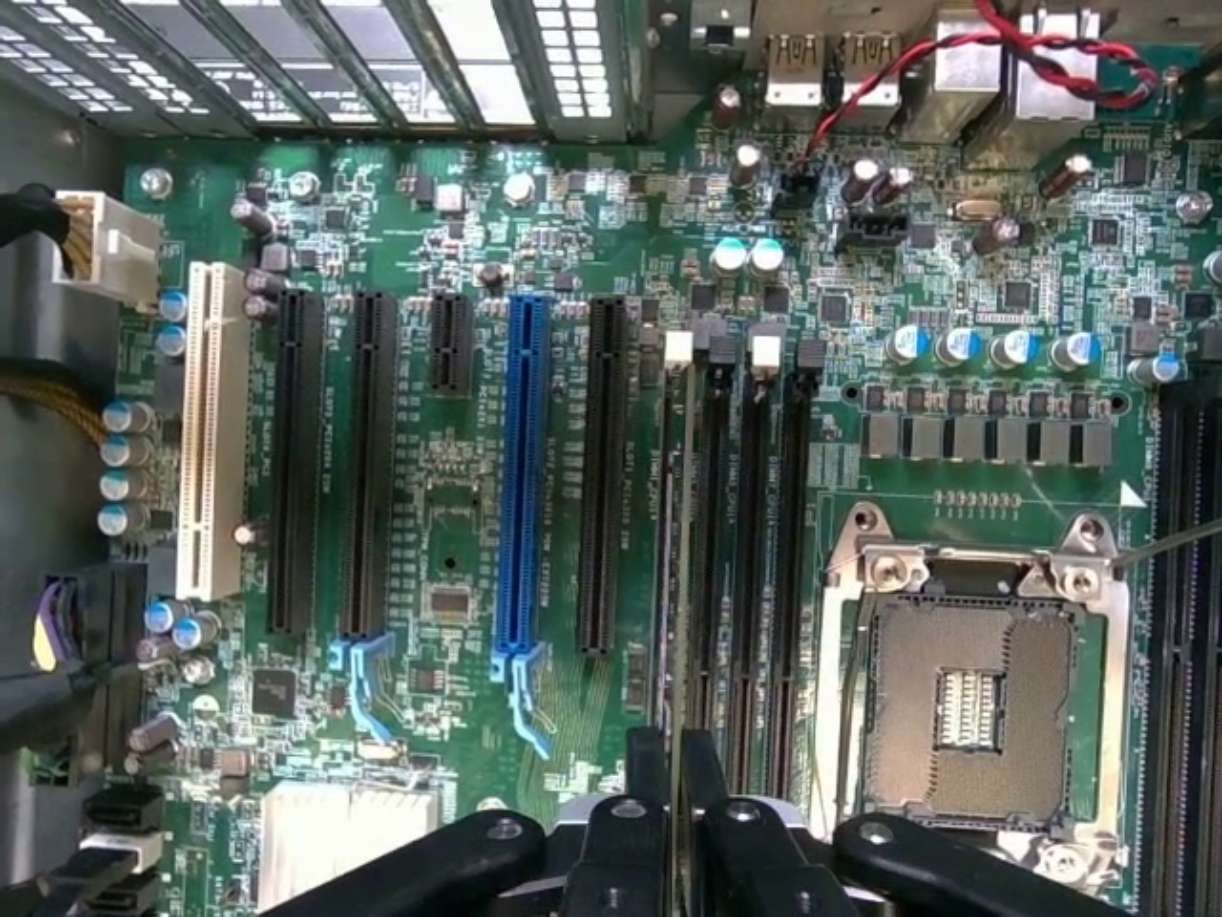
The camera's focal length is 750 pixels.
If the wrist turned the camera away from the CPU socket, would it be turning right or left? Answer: left
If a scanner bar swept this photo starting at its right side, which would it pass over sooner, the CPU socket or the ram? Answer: the CPU socket
